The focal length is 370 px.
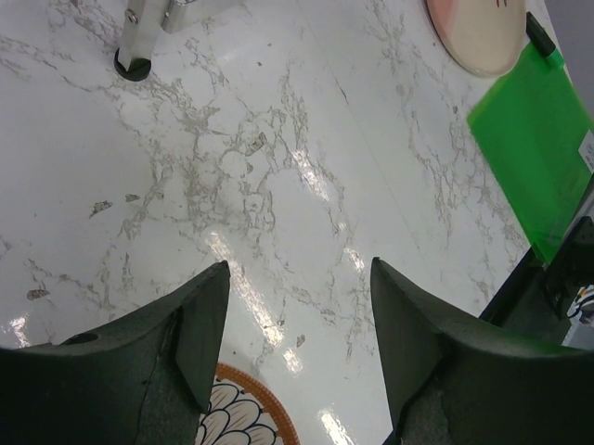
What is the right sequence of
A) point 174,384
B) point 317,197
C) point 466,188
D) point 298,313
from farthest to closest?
point 466,188
point 317,197
point 298,313
point 174,384

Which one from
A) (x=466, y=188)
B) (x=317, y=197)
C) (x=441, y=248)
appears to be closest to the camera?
(x=317, y=197)

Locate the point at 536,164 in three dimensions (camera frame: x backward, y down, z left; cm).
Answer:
(-53.6, -8.8, -34.9)

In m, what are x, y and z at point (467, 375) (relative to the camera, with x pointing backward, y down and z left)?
(-0.061, 0.026, -0.028)

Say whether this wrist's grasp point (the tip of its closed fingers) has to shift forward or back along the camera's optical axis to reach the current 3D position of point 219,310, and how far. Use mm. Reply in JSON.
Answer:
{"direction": "back", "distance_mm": 19}

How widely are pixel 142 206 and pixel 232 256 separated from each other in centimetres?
7.5

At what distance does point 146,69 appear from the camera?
0.26 metres

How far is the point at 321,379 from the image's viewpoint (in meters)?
0.31

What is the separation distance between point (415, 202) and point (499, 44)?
0.948ft

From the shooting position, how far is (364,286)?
347 millimetres

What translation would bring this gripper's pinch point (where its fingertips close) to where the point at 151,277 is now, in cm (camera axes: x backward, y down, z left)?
(-10.0, 1.9, 10.2)

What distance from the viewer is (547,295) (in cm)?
51.3

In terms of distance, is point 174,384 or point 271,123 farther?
point 271,123

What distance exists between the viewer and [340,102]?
352 mm

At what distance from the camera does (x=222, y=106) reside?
0.29 meters

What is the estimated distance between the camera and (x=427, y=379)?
81 mm

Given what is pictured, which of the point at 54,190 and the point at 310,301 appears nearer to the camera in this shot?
the point at 54,190

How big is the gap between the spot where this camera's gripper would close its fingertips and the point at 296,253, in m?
0.16

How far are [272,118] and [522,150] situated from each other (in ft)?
1.32

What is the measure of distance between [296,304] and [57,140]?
209mm

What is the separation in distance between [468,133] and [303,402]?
1.222 feet

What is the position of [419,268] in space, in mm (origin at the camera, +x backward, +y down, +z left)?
(-390, 48, -125)

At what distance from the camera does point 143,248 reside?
0.25m

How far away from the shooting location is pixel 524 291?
49.4cm

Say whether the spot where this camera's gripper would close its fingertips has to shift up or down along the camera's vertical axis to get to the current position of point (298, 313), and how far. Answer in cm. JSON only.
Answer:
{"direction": "down", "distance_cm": 5.7}

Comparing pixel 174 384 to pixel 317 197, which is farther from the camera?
pixel 317 197

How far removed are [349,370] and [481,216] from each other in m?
0.27
